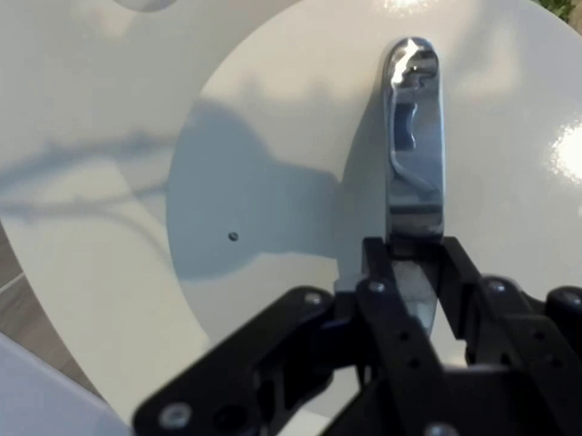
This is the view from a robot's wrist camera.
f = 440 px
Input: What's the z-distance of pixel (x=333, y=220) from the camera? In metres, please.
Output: 0.192
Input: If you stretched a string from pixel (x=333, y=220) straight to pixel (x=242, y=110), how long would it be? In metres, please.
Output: 0.059
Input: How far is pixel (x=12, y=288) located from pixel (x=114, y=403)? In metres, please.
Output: 1.047
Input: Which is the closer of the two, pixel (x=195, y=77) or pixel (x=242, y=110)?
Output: pixel (x=242, y=110)
